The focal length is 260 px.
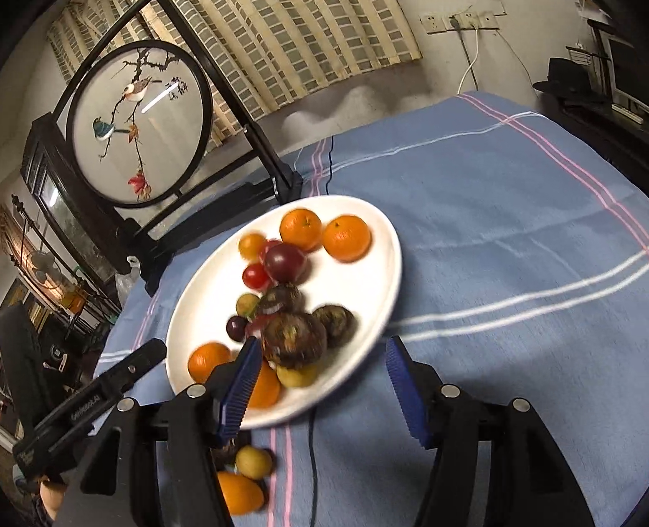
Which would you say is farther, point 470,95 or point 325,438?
point 470,95

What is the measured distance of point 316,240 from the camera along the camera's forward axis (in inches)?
10.30

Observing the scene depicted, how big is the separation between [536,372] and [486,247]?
11.3 centimetres

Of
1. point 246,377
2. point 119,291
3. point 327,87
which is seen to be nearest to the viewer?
point 246,377

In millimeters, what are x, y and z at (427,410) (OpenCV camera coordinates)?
(32, 45, 66)

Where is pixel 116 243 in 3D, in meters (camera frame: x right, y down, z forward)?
(-1.270, -0.138, 1.194)

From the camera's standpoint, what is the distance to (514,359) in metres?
0.119

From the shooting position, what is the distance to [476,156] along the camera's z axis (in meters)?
0.272

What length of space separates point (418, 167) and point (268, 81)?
2.587ft

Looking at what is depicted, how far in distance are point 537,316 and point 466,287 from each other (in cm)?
6.1

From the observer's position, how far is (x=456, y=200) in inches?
9.39

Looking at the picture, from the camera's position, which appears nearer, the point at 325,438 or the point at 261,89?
the point at 325,438

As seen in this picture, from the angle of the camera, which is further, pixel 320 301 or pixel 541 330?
pixel 320 301

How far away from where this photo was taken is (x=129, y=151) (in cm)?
30.7

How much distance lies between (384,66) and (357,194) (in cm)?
66.6

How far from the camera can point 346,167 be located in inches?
15.62

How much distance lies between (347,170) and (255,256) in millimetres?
209

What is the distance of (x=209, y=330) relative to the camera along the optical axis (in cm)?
26.0

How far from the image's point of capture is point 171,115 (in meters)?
0.296

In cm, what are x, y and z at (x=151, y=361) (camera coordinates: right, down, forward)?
(-12.6, 7.0, 14.5)

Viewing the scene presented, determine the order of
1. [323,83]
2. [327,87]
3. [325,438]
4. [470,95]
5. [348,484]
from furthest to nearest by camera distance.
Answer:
[327,87] > [323,83] > [470,95] > [325,438] > [348,484]

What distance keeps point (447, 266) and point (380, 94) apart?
914mm

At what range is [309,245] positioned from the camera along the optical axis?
258 mm
